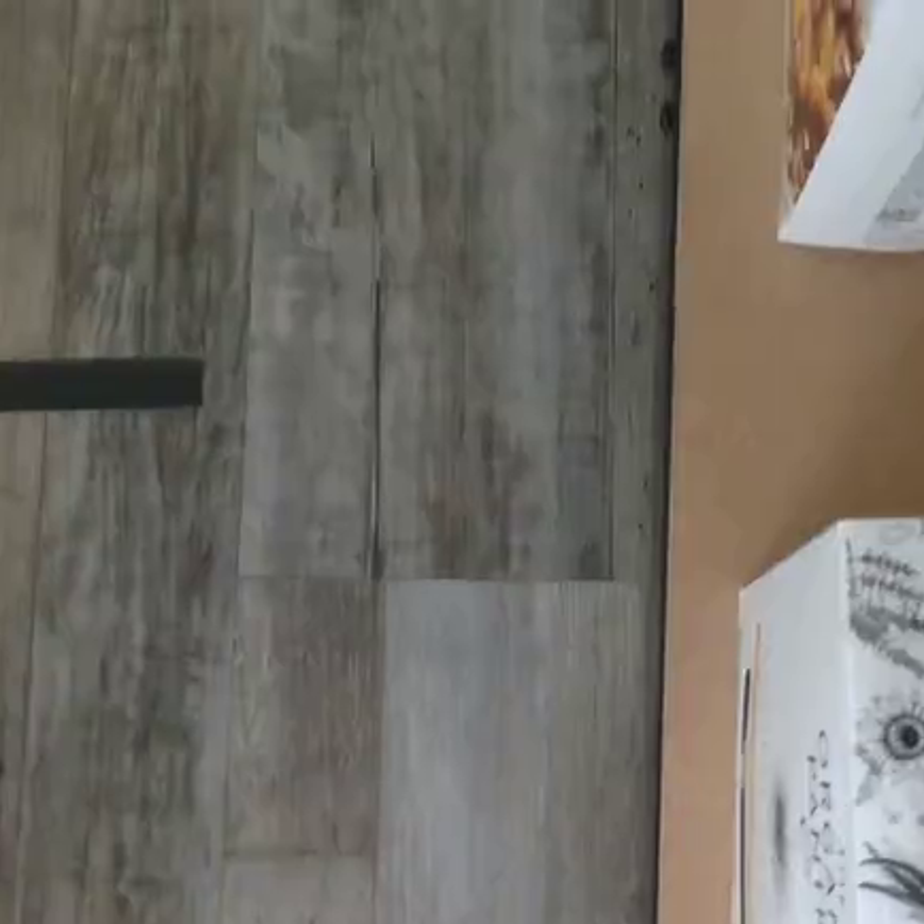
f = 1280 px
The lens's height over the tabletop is 15.3 inches.
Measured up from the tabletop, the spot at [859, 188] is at 2.0 inches.
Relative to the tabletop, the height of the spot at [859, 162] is 2.7 inches.
